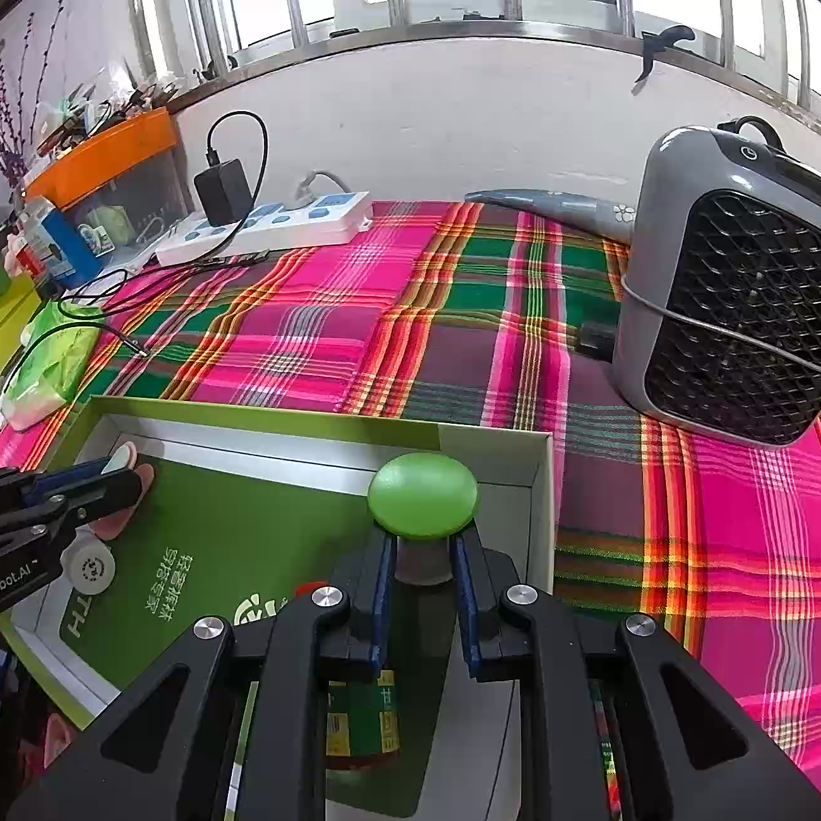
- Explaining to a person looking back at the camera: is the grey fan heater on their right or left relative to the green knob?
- left
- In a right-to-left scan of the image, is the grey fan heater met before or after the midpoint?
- before
